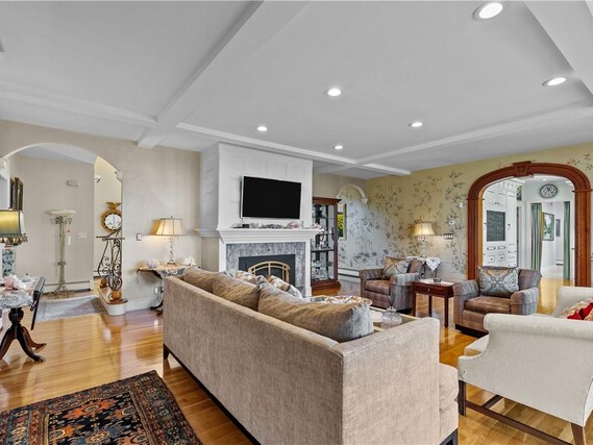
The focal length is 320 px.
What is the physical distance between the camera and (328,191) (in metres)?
7.59

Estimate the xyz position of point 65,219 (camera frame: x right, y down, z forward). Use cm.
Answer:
(-465, -6, 637)

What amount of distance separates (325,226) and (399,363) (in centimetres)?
602

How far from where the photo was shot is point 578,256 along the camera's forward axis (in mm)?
5009

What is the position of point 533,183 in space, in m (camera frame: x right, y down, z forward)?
(6.50, -1.06, 8.96)

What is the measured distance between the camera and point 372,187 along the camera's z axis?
8.23 meters

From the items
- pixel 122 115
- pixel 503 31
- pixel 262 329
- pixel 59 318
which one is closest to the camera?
pixel 262 329

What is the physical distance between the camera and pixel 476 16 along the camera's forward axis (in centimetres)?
208

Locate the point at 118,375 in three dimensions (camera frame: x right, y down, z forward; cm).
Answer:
(-151, 129, 269)

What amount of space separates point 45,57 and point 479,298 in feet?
16.1

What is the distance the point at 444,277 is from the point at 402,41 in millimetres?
5532

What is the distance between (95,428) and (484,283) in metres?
4.13

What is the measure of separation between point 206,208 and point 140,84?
8.34ft

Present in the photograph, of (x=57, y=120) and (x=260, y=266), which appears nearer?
(x=57, y=120)

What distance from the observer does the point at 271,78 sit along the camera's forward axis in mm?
2942

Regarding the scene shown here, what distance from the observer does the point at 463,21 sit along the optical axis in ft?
7.01

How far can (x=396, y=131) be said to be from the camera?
4550 mm

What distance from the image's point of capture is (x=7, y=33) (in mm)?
2254

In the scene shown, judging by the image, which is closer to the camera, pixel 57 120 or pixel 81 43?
pixel 81 43

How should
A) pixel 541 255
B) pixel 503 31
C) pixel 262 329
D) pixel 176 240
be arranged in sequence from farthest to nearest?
pixel 541 255 > pixel 176 240 > pixel 503 31 > pixel 262 329

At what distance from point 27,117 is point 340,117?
379 centimetres

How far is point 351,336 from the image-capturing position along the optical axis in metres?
1.44

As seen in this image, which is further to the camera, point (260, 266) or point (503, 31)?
point (260, 266)
